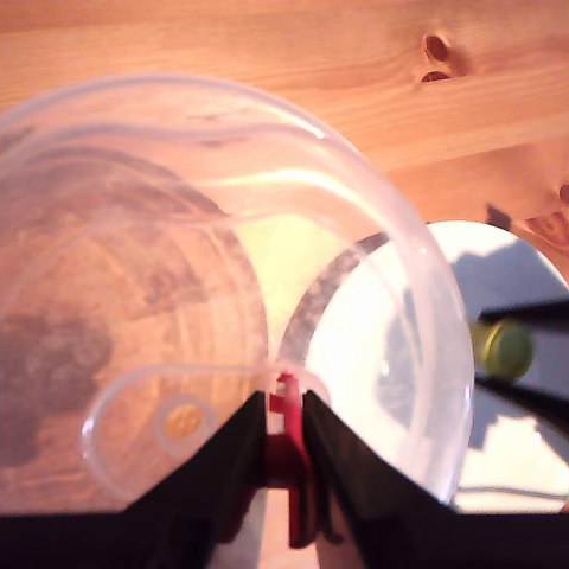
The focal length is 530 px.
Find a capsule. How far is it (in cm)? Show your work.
Position in the image: (502, 346)
Edges: (474, 352), (533, 350)
Span in pixels = sqrt((533 - 474)^2 + (352 - 350)^2) = 59 px
True span: about 2.9 cm
Depth = focal length * true span / span in pixels = 530 * 2.9 / 59 = 26.1 cm
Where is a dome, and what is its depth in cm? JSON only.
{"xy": [152, 296], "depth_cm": 26.4}
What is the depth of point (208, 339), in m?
0.274
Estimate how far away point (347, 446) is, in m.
0.100
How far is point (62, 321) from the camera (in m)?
0.249
